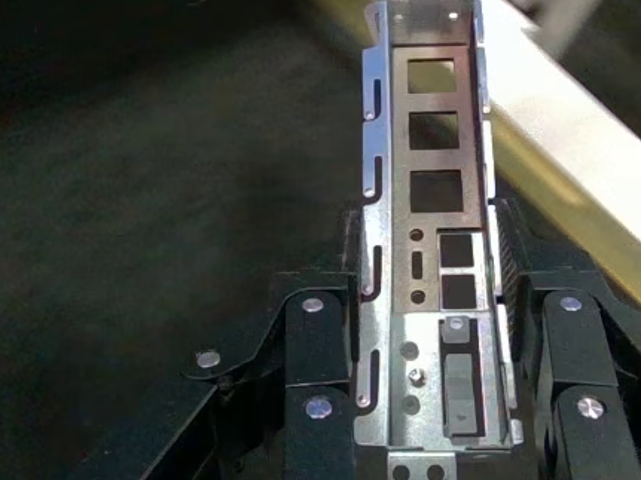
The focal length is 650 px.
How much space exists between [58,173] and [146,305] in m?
0.08

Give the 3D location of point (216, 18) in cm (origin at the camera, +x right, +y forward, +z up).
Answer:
(-6.3, 40.3, 13.7)

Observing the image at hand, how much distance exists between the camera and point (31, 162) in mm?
316

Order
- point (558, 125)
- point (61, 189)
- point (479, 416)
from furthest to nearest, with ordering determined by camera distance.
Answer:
point (558, 125) → point (61, 189) → point (479, 416)

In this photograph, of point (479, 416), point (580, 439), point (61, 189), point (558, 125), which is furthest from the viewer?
point (558, 125)

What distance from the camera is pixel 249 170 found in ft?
1.16

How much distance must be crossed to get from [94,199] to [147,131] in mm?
51

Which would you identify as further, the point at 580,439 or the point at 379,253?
the point at 379,253

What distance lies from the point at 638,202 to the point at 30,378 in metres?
0.40

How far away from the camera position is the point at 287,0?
430 mm

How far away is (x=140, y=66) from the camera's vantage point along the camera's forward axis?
14.44 inches

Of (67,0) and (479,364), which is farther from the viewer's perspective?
(67,0)

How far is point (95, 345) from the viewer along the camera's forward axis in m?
0.28

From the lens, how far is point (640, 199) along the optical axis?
1.480ft

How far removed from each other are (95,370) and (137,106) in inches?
5.74

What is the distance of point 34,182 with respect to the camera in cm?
31.2

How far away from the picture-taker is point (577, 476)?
0.09m

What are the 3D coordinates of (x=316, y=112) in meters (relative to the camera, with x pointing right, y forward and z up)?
(-0.002, 0.390, 0.077)

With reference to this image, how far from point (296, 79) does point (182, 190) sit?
0.11 m

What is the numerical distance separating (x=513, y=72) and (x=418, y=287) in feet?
1.25

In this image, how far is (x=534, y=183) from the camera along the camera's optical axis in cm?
39.6

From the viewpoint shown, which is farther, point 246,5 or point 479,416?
point 246,5

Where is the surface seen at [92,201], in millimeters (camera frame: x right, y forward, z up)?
(-106, 316, 18)
